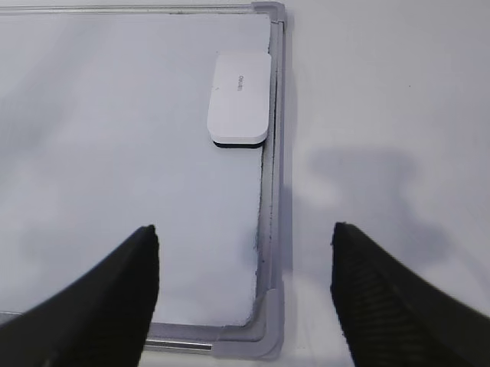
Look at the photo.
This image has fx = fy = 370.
Looking at the picture, what's the actual width of the eraser, in m? -> about 0.062 meters
What's the z-distance of the eraser from the camera, in m? -> about 0.388 meters
